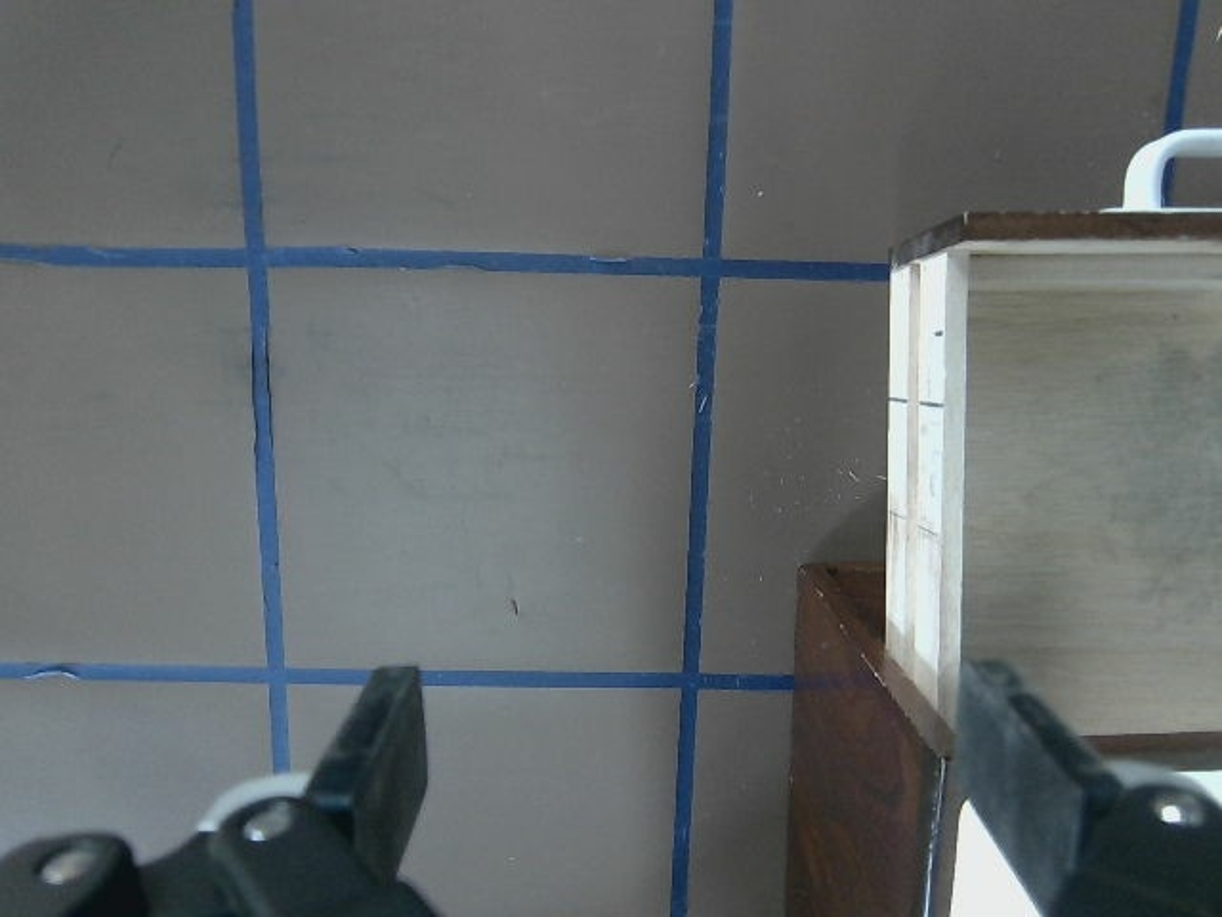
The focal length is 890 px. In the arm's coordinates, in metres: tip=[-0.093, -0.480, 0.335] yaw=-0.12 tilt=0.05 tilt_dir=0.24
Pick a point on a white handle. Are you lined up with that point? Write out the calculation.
White handle: at (1159, 153)
Going straight down, the gripper lands at: (634, 411)
Offset right in the picture ≈ 0.193 m
Offset up in the picture ≈ 0.114 m
Picture right, in the arm's axes = (cos(yaw), sin(yaw)) = (cos(-0.12), sin(-0.12)) = (0.993, -0.120)
Picture up, in the arm's axes = (-sin(yaw), cos(yaw)) = (0.120, 0.993)
Move = offset right × picture right + offset up × picture up = 0.193 × (0.993, -0.120) + 0.114 × (0.120, 0.993) = (0.205, 0.090) m
Target = tip + move = (-0.093, -0.480) + (0.205, 0.090) = (0.112, -0.390) m
Length of the move = √(0.205² + 0.090²) = 0.224 m
Lined up (within 0.02 m)? 0.224 ≥ 0.02, so no
